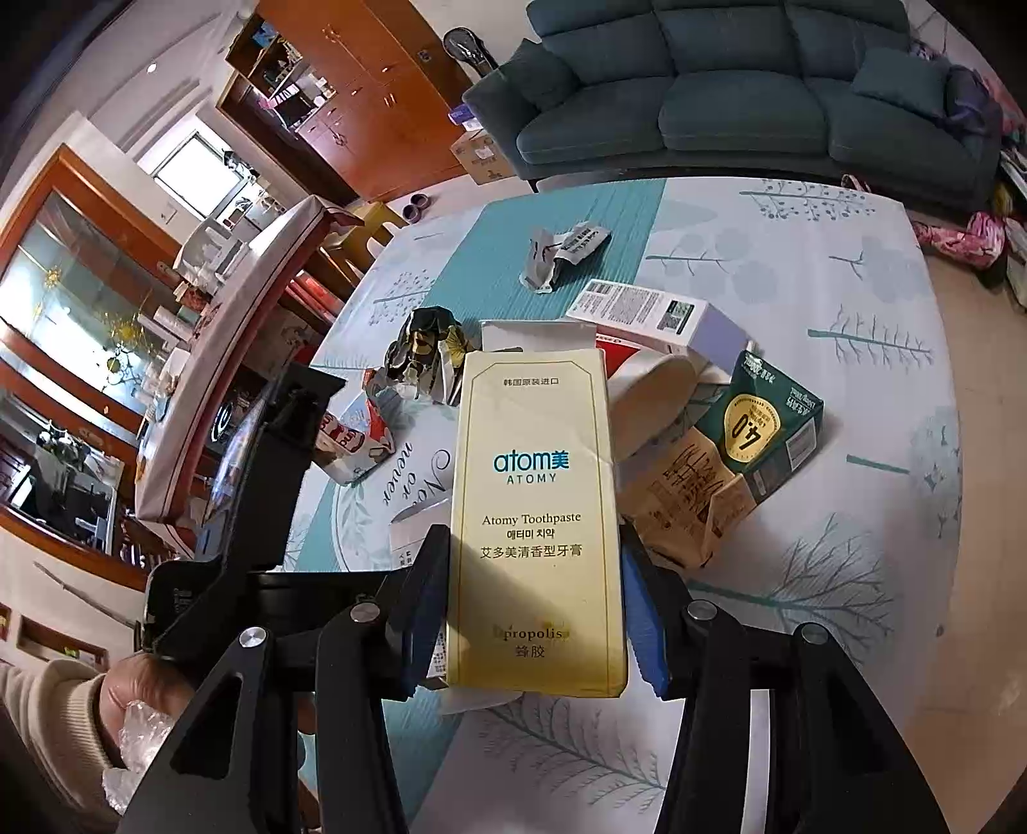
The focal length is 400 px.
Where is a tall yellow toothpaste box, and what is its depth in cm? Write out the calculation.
Position in the image: (539, 513)
Edge pixels: (449, 527), (618, 522)
Size in pixels = √((618 - 449)² + (527 - 522)²) = 169 px
Real size ≈ 4.8 cm
Depth = focal length × real size / size in pixels = 400 × 4.8 / 169 = 11.4 cm
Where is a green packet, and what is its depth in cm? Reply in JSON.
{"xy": [763, 423], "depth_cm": 14.9}
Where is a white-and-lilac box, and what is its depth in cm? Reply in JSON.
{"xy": [661, 315], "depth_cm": 19.7}
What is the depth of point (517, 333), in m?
0.15
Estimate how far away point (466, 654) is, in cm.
9.5
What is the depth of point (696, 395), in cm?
18.7
